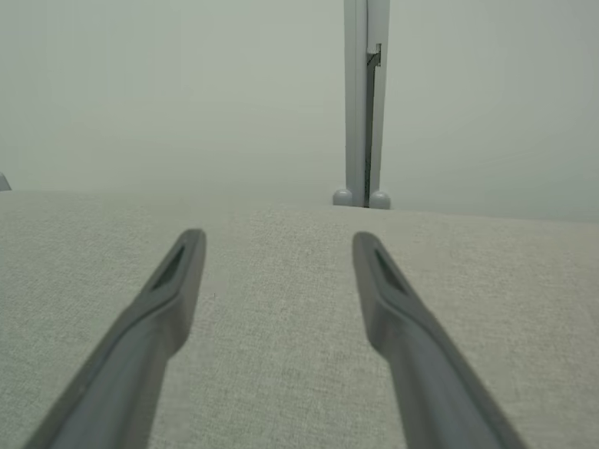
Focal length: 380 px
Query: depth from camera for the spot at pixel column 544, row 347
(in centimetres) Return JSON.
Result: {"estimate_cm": 24.2}
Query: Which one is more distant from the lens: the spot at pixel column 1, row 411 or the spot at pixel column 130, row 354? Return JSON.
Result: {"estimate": "spot at pixel column 1, row 411"}
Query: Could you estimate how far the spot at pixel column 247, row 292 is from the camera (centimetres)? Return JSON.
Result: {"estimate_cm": 30.0}
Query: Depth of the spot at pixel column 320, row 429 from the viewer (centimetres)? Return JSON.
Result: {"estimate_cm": 20.4}
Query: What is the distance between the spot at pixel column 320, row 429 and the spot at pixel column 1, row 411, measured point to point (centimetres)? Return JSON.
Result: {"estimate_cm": 20.0}
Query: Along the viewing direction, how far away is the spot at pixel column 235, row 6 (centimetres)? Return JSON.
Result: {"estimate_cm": 61.3}
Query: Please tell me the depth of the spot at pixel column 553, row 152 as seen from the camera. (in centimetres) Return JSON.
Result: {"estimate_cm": 58.9}
